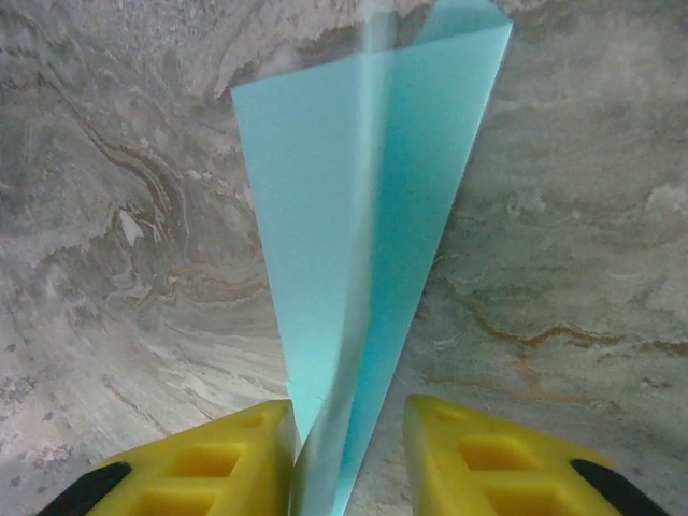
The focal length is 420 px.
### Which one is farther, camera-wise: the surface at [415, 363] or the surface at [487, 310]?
surface at [415, 363]

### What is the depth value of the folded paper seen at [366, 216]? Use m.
0.108

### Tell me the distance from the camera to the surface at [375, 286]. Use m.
0.115

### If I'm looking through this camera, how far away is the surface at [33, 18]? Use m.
0.193

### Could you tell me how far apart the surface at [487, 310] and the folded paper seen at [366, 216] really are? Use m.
0.037

